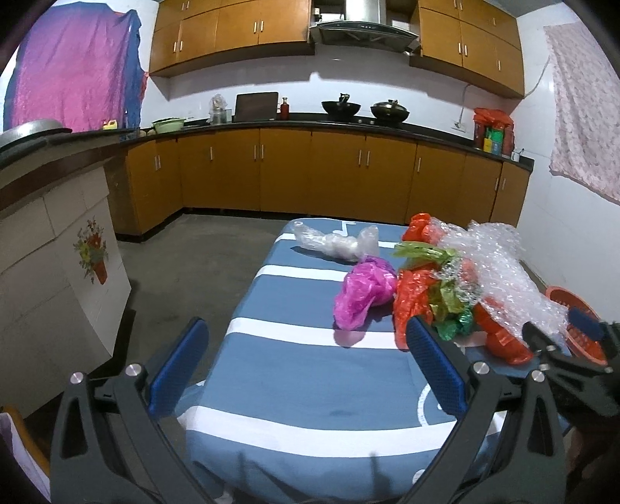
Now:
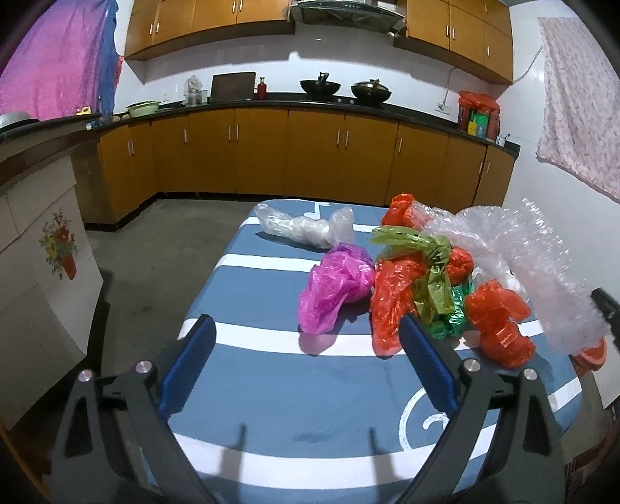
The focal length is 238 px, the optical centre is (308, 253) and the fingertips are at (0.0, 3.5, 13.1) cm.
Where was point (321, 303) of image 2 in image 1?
[354, 304]
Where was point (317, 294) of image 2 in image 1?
[351, 296]
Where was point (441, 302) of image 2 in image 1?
[451, 303]
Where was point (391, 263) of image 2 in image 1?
[411, 272]
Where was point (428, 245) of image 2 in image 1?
[440, 257]
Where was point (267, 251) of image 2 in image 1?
[302, 263]
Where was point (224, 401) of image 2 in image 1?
[268, 383]
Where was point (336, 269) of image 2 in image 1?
[366, 276]
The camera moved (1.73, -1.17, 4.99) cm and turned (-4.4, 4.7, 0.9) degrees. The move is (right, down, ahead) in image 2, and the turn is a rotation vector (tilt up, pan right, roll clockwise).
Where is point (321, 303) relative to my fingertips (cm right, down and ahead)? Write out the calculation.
Same point in image 1: (354, 304)
Lens distortion: small
With the camera's turn undone = (354, 304) rotated by (4.4, -4.7, -0.9) degrees = (334, 284)
Shift in y = 284 - 303 = -19 px
Pixels from centre = 284 - 253 = 31 px
Depth = (focal length * move down - pixels from centre * move ahead) / shift = (238 * (-1.17) - 31 * 4.99) / (-19) = (-278.46 - 154.69) / (-19) = -433.15 / (-19) = 22.8 cm
Right of the camera = (x - centre x) * depth / focal length = (321 - 308) * 22.8 / 238 = 1.2 cm
Down from the camera = (y - centre y) * depth / focal length = (303 - 253) * 22.8 / 238 = 4.8 cm
From the fingertips = (right, down, depth) - fingertips = (1.2, 4.8, 22.8) - (0.0, 3.5, 13.1) = (1.2, 1.3, 9.7) cm
Between the fingers? no
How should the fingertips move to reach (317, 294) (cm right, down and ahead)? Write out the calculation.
Same point in image 1: (351, 296)
Lens distortion: small
With the camera's turn undone = (351, 296) rotated by (4.4, -4.7, -0.9) degrees = (331, 276)
Shift in y = 276 - 294 = -18 px
Pixels from centre = 276 - 253 = 23 px
Depth = (focal length * move down - pixels from centre * move ahead) / shift = (238 * (-1.17) - 23 * 4.99) / (-18) = (-278.46 - 114.77) / (-18) = -393.23 / (-18) = 21.8 cm
Right of the camera = (x - centre x) * depth / focal length = (317 - 308) * 21.8 / 238 = 0.8 cm
Down from the camera = (y - centre y) * depth / focal length = (294 - 253) * 21.8 / 238 = 3.8 cm
From the fingertips = (right, down, depth) - fingertips = (0.8, 3.8, 21.8) - (0.0, 3.5, 13.1) = (0.8, 0.3, 8.7) cm
Between the fingers? no
